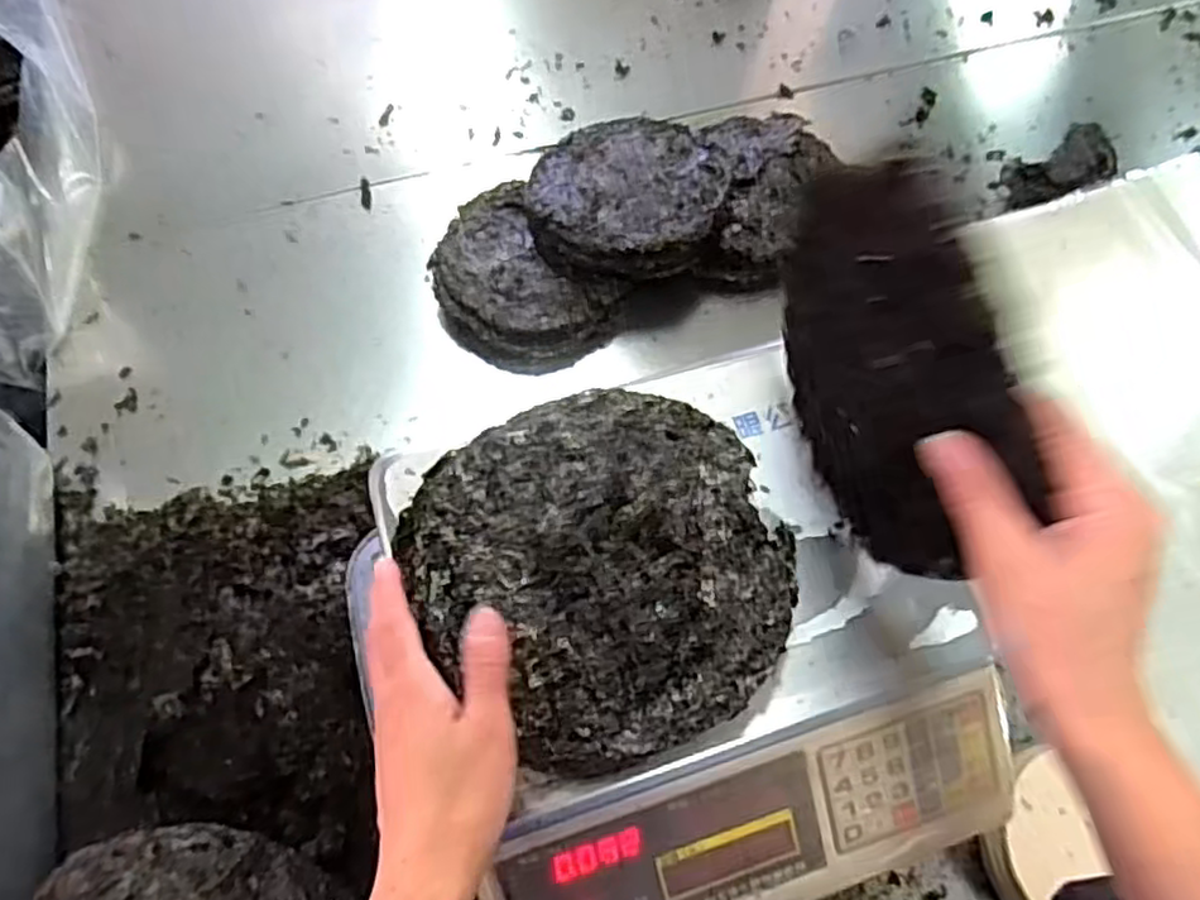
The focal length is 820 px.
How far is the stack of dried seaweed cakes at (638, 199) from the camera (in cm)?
86.8
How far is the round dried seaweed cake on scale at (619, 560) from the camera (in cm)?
45.0
